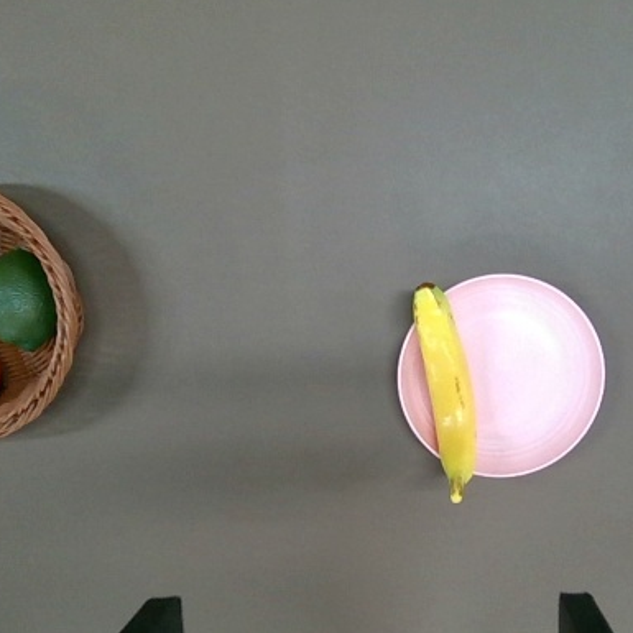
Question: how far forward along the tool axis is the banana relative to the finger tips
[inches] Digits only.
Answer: 16.2

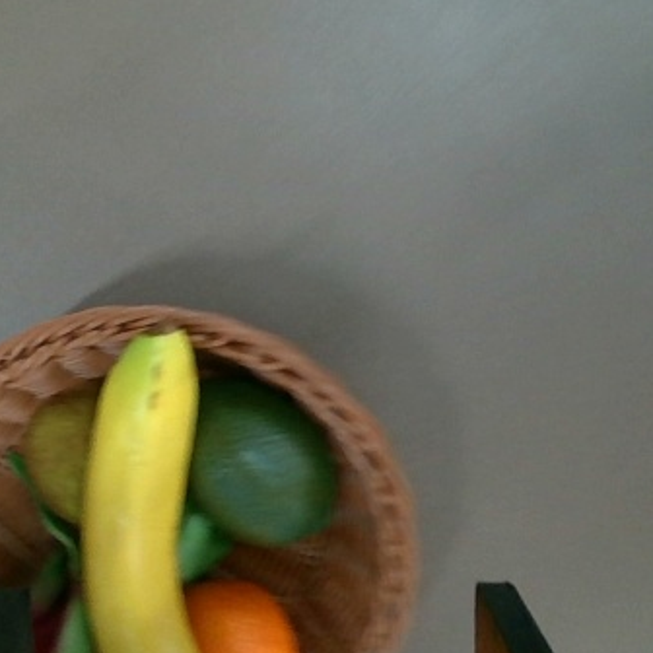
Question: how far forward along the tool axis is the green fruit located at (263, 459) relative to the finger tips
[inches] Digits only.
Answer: 6.4

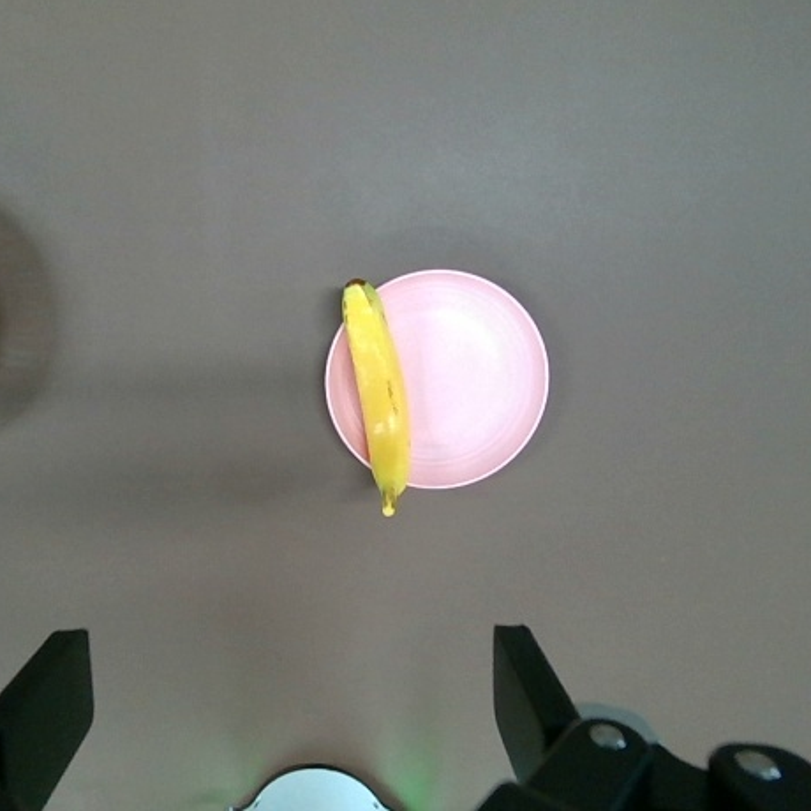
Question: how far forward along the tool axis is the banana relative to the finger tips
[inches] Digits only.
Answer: 16.2

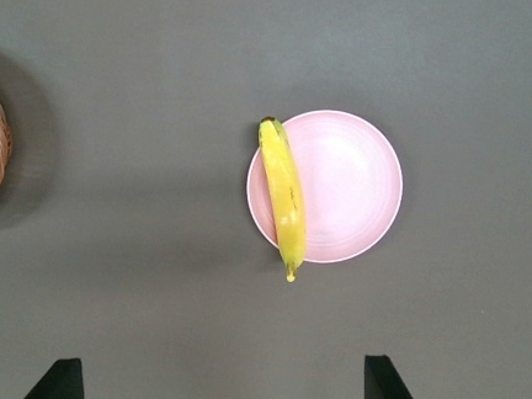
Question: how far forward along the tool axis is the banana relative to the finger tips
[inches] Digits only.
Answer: 16.2

